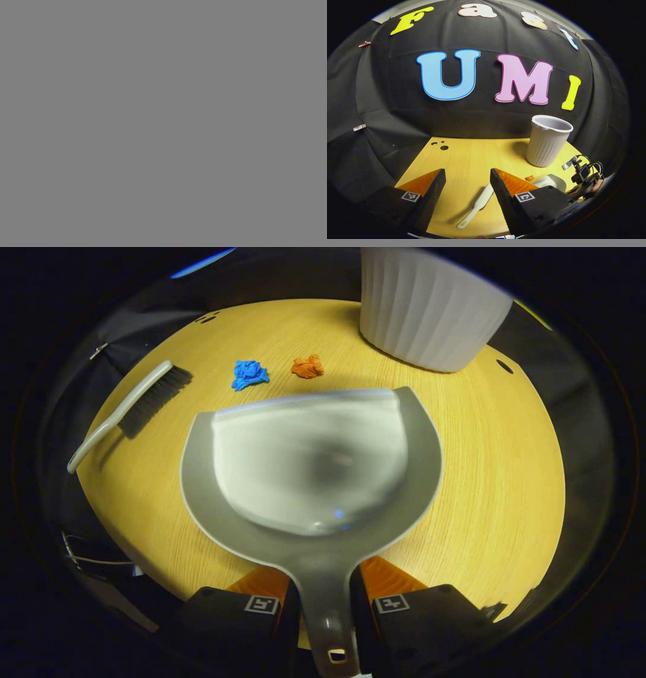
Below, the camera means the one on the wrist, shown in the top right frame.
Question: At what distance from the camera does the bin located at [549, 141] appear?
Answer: The bin located at [549, 141] sits about 370 mm away.

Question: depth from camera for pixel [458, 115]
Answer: 548 mm, roughly.

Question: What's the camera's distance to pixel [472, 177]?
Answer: I'd say 386 mm.

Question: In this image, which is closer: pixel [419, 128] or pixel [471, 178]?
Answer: The closer one is pixel [471, 178].

